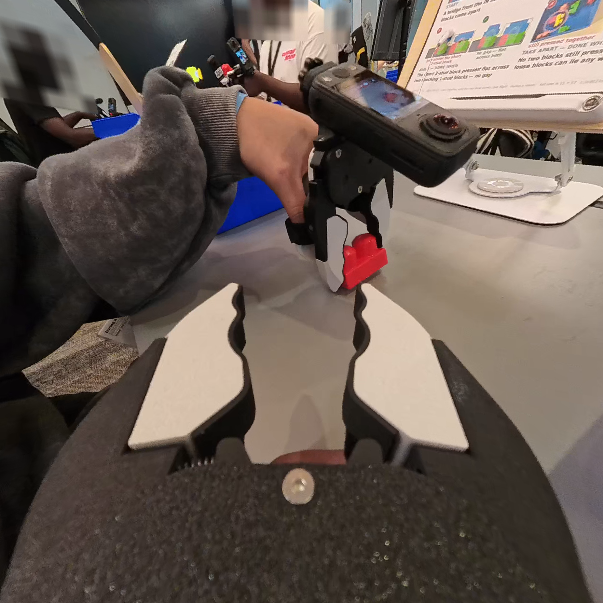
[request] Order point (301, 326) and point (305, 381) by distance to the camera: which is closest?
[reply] point (305, 381)
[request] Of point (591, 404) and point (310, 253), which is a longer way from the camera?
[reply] point (310, 253)
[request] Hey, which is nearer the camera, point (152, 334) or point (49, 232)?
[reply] point (49, 232)
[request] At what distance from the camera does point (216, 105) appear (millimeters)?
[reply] 217
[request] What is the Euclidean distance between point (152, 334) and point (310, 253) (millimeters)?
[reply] 191
